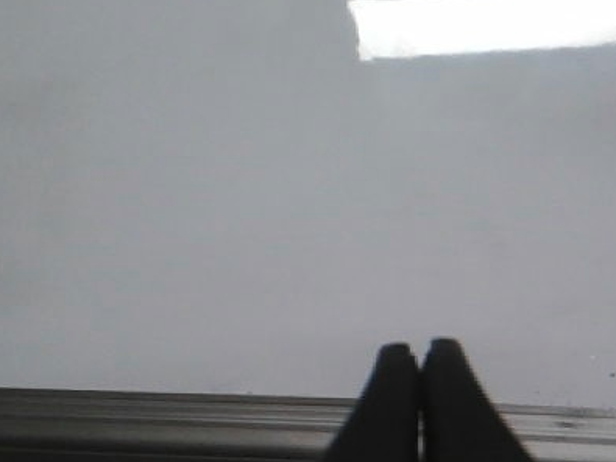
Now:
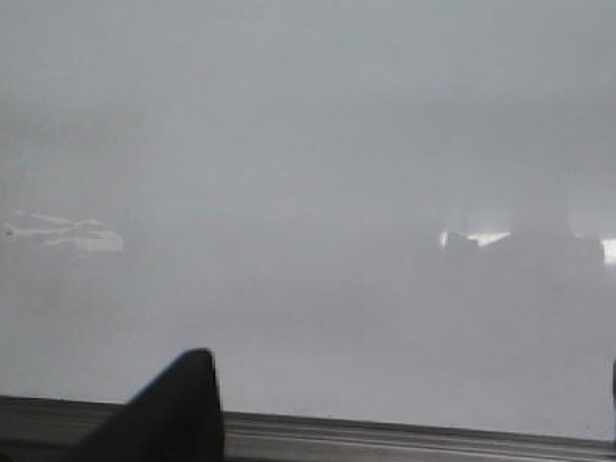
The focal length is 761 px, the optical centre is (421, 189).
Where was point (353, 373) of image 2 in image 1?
[281, 340]
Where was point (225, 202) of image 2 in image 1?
[159, 165]
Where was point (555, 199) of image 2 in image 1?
[497, 152]
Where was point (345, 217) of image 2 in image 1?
[282, 176]
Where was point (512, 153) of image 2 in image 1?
[453, 110]
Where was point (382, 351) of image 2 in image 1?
[314, 314]
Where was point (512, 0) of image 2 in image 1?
out of view
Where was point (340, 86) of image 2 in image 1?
[286, 52]
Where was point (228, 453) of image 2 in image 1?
on the gripper
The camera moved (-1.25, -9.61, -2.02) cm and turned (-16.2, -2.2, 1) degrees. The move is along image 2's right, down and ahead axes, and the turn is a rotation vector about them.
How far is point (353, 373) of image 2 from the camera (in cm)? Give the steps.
Match in image 1: (281, 340)
Lens distortion: small
With the camera's turn undone = (281, 340) rotated by (16.2, 2.2, -1) degrees = (314, 125)
Parallax in y = 125 − 373 = -248 px
Pixels from centre = 125 − 189 = -64 px
Depth = (focal length × move down − pixels from centre × move ahead) ÷ parallax = (761 × (-9.61) − (-64) × (-2.02)) ÷ (-248) = (-7313.21 − 129.28) ÷ (-248) = -7442.49 ÷ (-248) = 30.0 cm
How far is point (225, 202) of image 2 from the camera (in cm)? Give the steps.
Match in image 1: (159, 165)
Lens distortion: small
With the camera's turn undone = (159, 165) rotated by (16.2, 2.2, -1) degrees = (177, -52)
Parallax in y = -52 − 202 = -254 px
Pixels from centre = -52 − 189 = -241 px
Depth = (focal length × move down − pixels from centre × move ahead) ÷ parallax = (761 × (-9.61) − (-241) × (-2.02)) ÷ (-254) = (-7313.21 − 486.82) ÷ (-254) = -7800.03 ÷ (-254) = 30.7 cm
